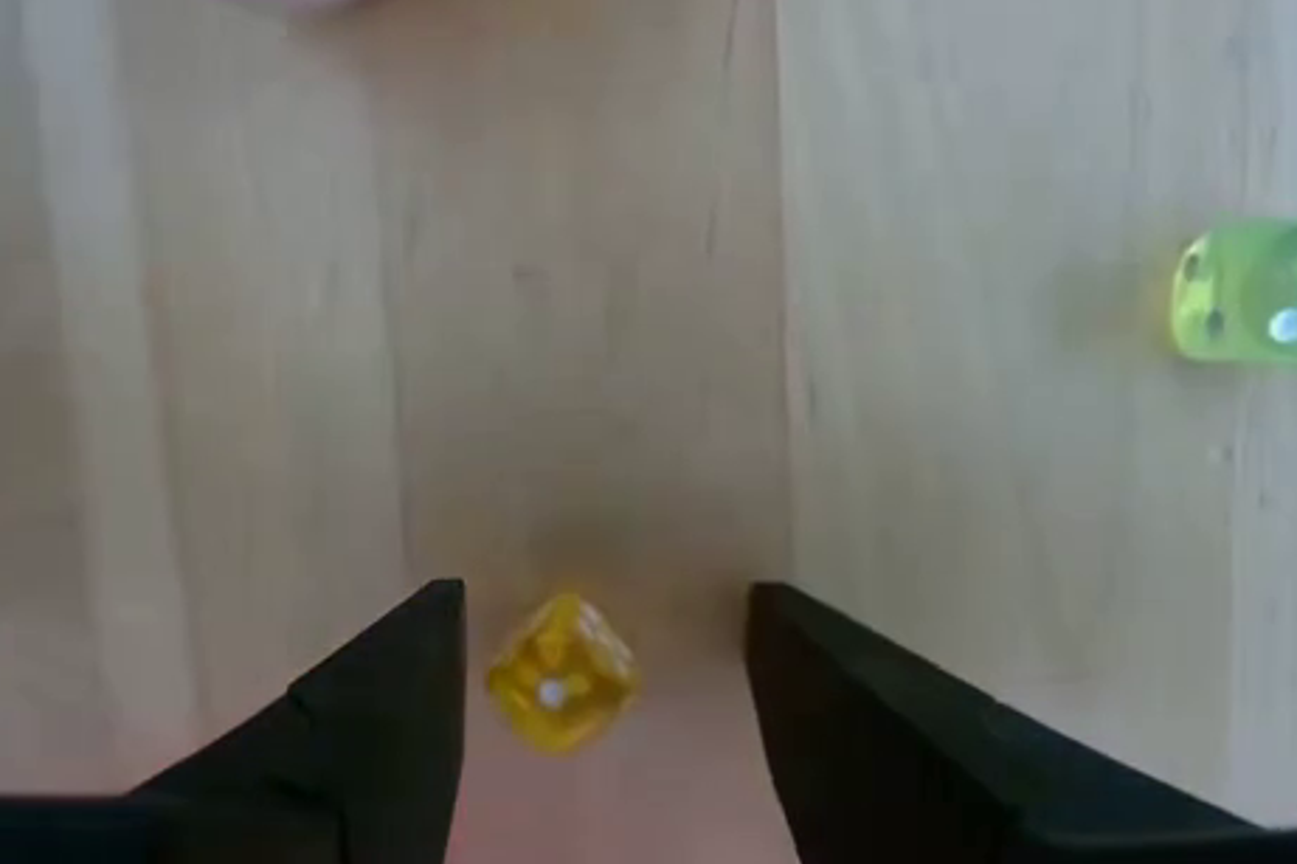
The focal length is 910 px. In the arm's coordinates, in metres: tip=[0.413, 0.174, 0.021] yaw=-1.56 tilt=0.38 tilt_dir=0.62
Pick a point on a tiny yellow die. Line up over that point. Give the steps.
Tiny yellow die: pixel (561, 671)
Going straight down, the gripper lands at: (604, 622)
Error right in the image ≈ -0.004 m
Error up in the image ≈ -0.005 m
Image right, in the arm's axes = (cos(yaw), sin(yaw)) = (cos(-1.56), sin(-1.56)) = (0.011, -1.000)
Image up, in the arm's axes = (-sin(yaw), cos(yaw)) = (1.000, 0.011)
Move = error right × image right + error up × image up = -0.004 × (0.011, -1.000) + (-0.005) × (1.000, 0.011) = (-0.005, 0.004) m
Goal = tip + move = (0.413, 0.174) + (-0.005, 0.004) = (0.408, 0.178) m
Length of the move = √((-0.005)² + 0.004²) = 0.006 m
Lined up already (within 0.02 m)? 0.006 < 0.02, so yes
